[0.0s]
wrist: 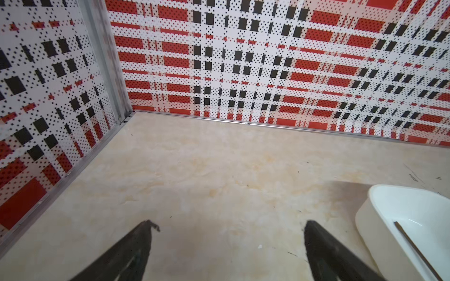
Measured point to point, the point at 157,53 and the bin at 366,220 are 0.573 m apart.
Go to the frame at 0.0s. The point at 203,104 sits 0.528 m from the camera.
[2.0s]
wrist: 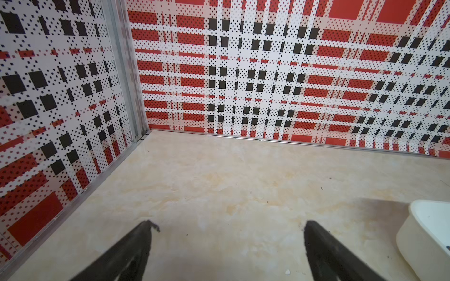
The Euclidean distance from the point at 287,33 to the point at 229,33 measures 0.149 m.
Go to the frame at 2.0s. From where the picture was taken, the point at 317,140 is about 0.552 m away.
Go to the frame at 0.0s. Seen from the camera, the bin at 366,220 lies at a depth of 0.264 m.
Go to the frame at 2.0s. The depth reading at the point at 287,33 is 0.412 m.
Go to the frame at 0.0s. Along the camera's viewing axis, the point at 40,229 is 0.239 m out.
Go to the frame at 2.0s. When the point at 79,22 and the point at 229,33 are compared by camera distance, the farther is the point at 229,33.
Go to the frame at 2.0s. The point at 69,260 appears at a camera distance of 0.217 m.
